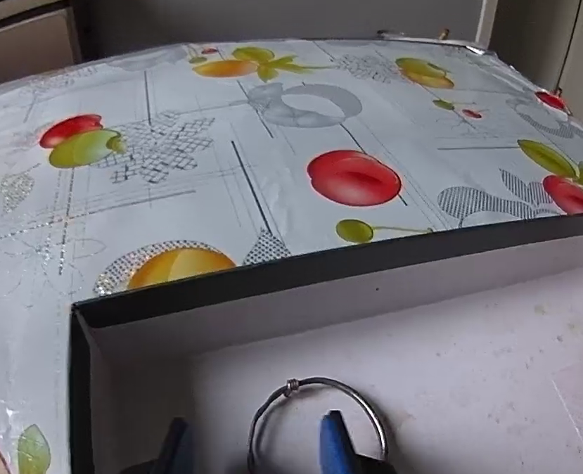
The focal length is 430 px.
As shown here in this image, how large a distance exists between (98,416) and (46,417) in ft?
0.132

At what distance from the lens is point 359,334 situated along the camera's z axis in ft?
0.539

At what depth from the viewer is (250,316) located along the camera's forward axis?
150mm

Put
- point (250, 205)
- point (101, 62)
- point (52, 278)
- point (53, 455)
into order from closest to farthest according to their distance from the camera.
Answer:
point (53, 455) → point (52, 278) → point (250, 205) → point (101, 62)

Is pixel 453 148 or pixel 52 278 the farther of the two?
pixel 453 148

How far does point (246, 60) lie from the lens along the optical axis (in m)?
0.403

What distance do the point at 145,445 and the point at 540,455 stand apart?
5.70 inches

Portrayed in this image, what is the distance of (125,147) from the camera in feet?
0.907

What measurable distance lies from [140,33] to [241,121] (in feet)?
3.403

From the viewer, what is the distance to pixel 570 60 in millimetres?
1809

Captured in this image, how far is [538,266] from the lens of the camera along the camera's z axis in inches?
7.45

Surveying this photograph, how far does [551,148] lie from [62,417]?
1.273 ft

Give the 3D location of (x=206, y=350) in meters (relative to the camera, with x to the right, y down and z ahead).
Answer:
(-0.031, 0.041, 0.152)

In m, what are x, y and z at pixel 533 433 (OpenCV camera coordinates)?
(0.095, 0.069, 0.134)

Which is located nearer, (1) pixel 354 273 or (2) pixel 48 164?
(1) pixel 354 273

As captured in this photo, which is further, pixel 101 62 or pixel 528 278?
pixel 101 62

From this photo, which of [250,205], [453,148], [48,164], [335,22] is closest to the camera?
[250,205]

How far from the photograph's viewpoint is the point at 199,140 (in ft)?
0.921

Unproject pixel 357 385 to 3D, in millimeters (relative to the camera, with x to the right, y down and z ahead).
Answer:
(24, 53, 148)

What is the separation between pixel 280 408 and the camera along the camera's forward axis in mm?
140

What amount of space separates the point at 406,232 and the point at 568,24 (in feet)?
7.659

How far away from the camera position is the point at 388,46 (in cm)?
47.6

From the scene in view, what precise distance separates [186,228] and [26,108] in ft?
0.860
